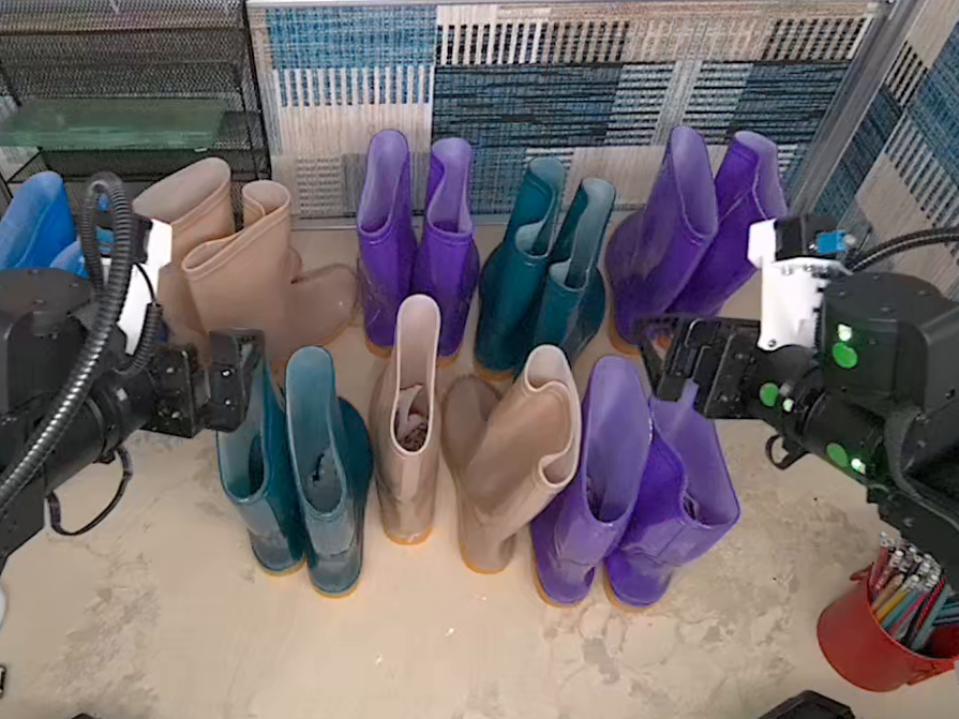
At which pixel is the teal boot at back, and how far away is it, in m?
(514, 265), 0.850 m
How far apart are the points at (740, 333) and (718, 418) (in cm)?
6.2
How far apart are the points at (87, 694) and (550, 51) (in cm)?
92.1
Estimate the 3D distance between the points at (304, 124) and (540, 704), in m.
0.777
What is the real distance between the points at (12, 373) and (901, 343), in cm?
46.0
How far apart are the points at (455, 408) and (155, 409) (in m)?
0.526
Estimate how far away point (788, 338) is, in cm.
56.0
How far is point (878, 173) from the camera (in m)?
1.074
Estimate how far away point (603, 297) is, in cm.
111.5
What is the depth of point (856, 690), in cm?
81.1
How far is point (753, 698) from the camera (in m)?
0.814
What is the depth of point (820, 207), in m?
1.214
